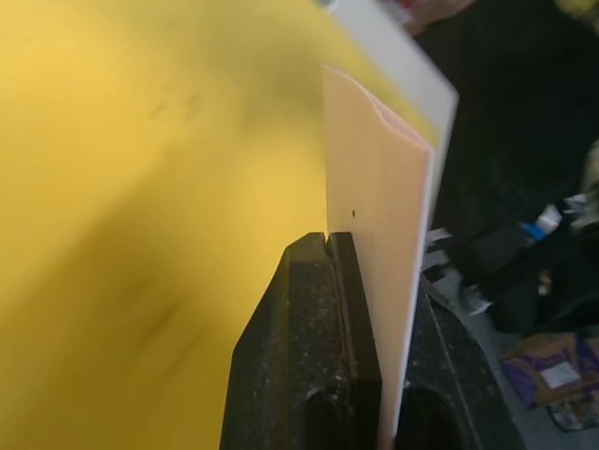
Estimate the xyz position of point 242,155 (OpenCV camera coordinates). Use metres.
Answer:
(-0.025, -0.031, 0.209)

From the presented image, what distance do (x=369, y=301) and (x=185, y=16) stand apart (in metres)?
0.21

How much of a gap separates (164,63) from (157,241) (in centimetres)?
9.1

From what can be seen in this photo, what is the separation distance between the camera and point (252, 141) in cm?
21.9

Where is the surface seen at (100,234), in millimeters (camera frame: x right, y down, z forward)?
(-58, 3, 140)

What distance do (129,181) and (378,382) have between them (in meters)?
0.12

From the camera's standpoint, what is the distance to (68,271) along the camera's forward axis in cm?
12.7

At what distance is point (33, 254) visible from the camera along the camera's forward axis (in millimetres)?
123

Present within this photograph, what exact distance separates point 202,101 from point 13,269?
114mm

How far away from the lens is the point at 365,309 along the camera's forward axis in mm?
67

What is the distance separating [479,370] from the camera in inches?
2.50

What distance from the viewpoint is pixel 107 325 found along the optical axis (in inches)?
4.97

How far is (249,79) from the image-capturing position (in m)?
0.24

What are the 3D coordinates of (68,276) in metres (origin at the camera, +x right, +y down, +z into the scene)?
(-0.061, 0.014, 0.127)

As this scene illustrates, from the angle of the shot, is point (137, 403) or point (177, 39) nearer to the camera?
point (137, 403)

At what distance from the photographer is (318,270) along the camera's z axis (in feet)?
0.24

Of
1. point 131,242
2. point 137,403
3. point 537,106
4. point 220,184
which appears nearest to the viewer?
point 137,403

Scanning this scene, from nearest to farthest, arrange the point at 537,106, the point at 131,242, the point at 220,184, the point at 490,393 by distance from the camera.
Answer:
the point at 490,393
the point at 131,242
the point at 220,184
the point at 537,106

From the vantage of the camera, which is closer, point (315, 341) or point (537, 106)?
point (315, 341)

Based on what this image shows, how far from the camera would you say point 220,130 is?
206 mm

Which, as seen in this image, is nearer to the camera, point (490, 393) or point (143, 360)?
point (490, 393)

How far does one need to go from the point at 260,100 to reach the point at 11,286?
0.516 ft

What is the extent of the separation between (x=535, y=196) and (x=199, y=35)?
762 mm
